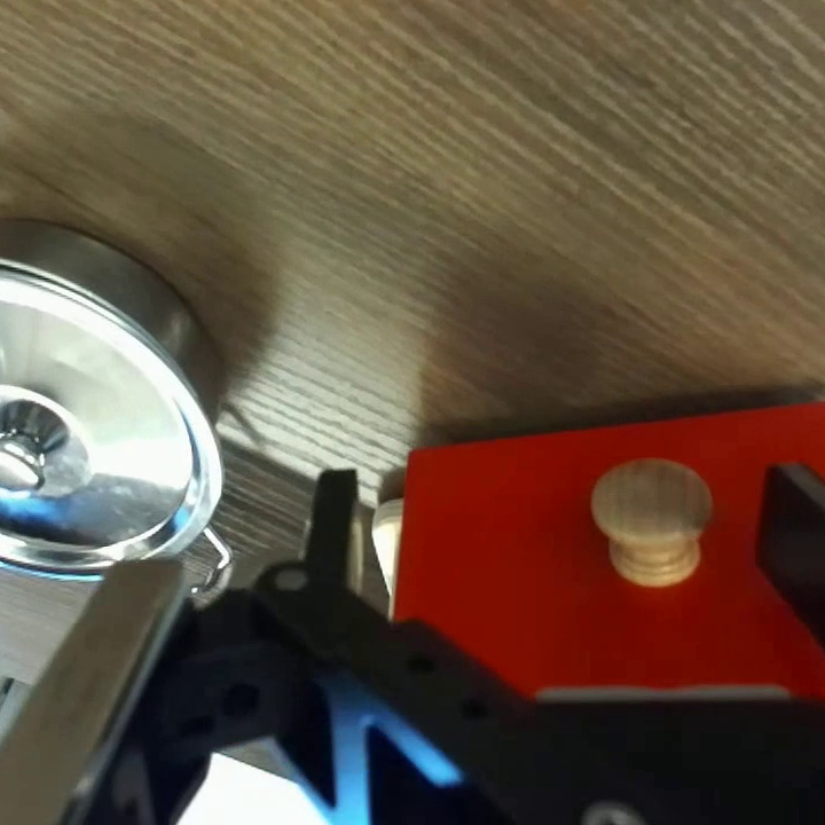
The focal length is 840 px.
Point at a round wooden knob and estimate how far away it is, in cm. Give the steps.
Position in the image: (652, 503)
Edge pixels: (651, 458), (651, 587)
Size in pixels = 587 - 458 = 129 px
True size ≈ 2.8 cm
Depth = focal length × true size / size in pixels = 840 × 2.8 / 129 = 18.2 cm
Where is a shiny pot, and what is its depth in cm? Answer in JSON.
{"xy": [2, 434], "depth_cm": 20.2}
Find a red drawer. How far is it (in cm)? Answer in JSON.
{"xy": [517, 573], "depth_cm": 18.6}
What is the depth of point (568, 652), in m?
0.169
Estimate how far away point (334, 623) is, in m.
0.102
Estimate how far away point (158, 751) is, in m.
0.106
